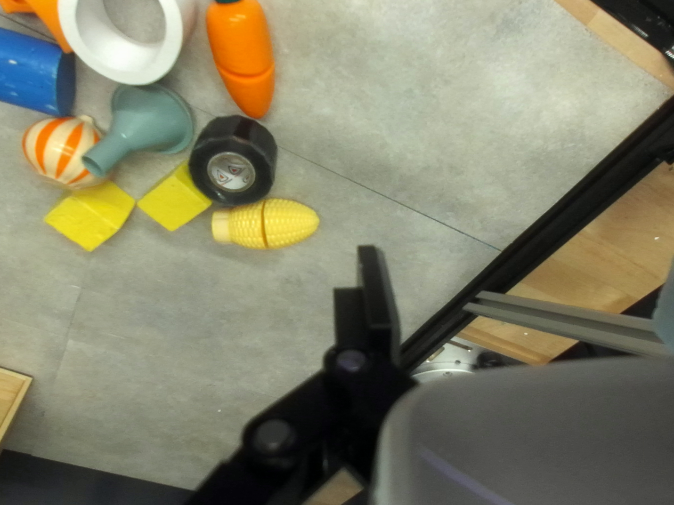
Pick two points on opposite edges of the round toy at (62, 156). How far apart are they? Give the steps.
Actual size: about 4.1 cm
Opposite edges: (59, 118), (65, 185)
Size in the image = sqrt((65 - 59)^2 + (185 - 118)^2) = 67 px
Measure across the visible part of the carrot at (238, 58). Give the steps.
Actual size: about 3.3 cm
Opposite edges: (216, 64), (272, 51)
Size in the image = sqrt((272 - 216)^2 + (64 - 51)^2) = 57 px
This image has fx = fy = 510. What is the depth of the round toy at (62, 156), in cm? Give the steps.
Distance from the camera = focal length * actual size / size in the image = 510 * 4.1 / 67 = 31.2 cm
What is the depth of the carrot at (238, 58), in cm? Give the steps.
Distance from the camera = focal length * actual size / size in the image = 510 * 3.3 / 57 = 29.5 cm
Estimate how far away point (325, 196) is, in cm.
38.4
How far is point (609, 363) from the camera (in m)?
0.083
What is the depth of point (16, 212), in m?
0.402
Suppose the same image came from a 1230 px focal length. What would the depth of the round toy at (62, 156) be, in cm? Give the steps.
Distance from the camera = focal length * actual size / size in the image = 1230 * 4.1 / 67 = 75.3 cm
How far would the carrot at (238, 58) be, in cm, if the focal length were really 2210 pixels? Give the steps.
Distance from the camera = focal length * actual size / size in the image = 2210 * 3.3 / 57 = 127.9 cm
